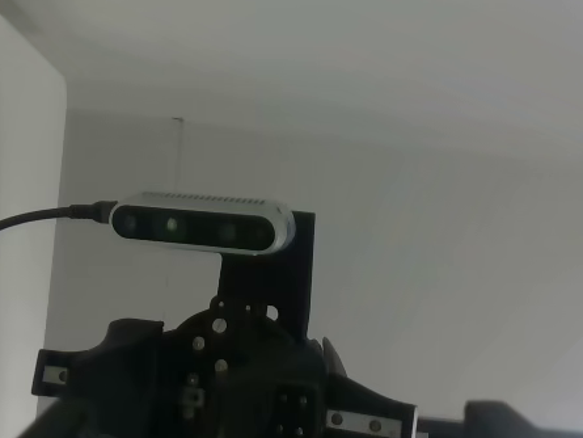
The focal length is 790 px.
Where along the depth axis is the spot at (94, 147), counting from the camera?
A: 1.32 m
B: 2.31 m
A
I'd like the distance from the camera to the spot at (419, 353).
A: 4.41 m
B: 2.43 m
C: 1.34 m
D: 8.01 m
C
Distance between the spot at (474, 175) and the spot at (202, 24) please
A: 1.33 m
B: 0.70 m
B
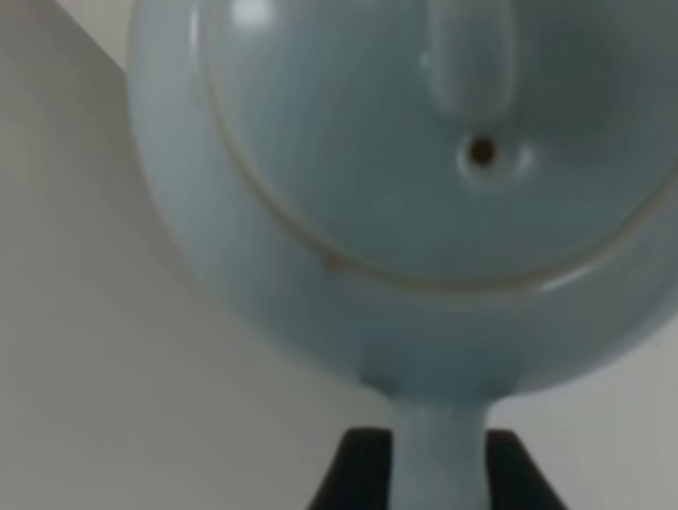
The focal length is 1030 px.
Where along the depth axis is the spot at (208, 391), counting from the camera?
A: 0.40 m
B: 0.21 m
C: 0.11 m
A
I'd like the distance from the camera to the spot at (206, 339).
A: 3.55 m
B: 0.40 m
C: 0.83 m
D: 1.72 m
B
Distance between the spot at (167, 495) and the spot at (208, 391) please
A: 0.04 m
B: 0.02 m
A
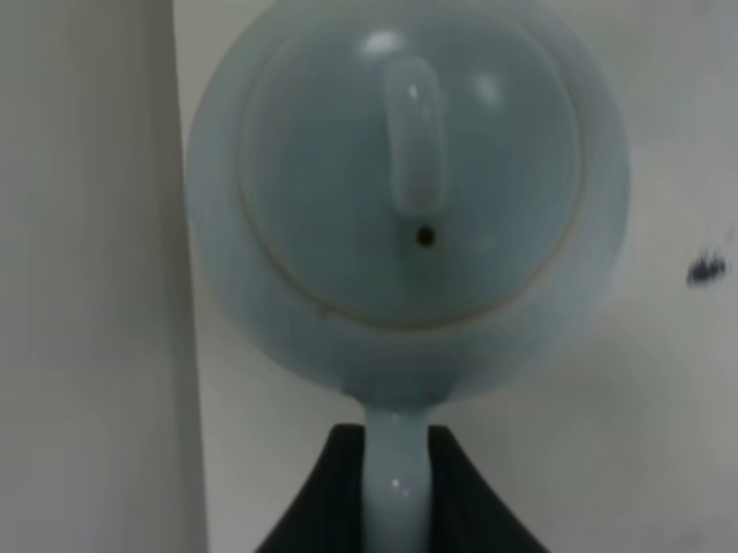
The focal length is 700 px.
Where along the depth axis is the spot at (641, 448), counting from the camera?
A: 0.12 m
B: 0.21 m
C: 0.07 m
B
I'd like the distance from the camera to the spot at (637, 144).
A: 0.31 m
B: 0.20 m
B
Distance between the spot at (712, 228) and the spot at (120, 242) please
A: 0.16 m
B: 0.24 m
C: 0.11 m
B
